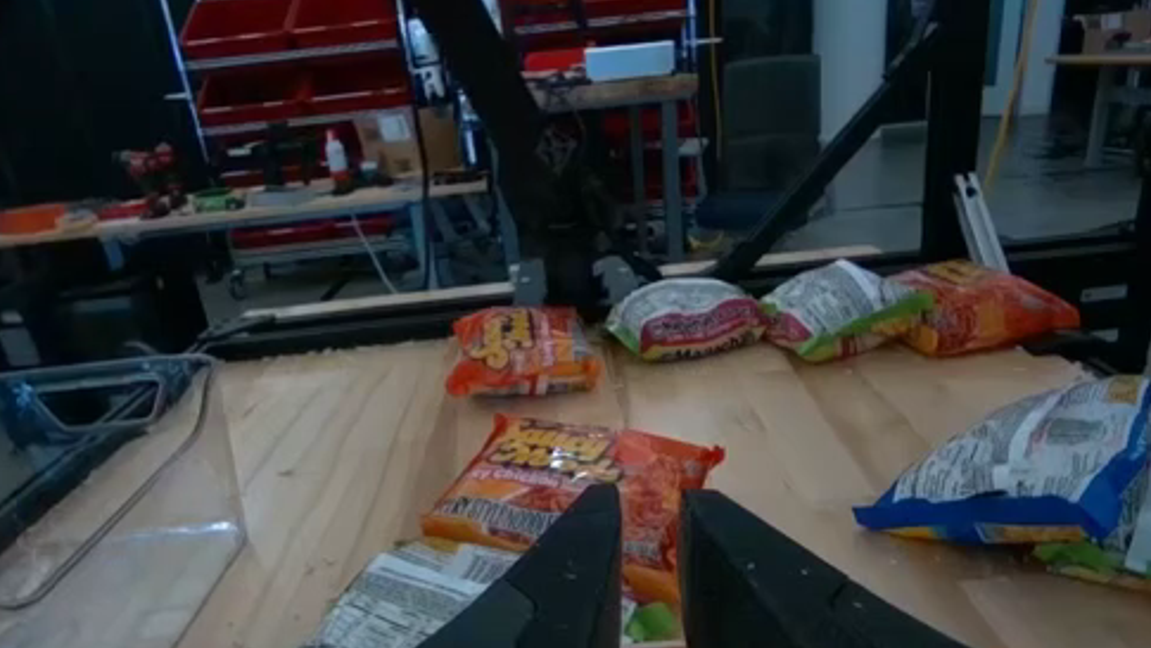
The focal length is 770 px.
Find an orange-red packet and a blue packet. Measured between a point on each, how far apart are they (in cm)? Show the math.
Orange-red packet: at (525, 350), depth ≈ 60.7 cm
Blue packet: at (1026, 480), depth ≈ 34.4 cm
Gap across the image ≈ 25.9 cm
Depth gap = 60.7 - 34.4 = 26.3 cm
Straight-line distance = √(gap across the image² + depth gap²) = √(25.9² + 26.3²) = 36.9 cm
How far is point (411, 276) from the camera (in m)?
3.506
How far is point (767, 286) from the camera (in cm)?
77.4
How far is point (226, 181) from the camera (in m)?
3.448
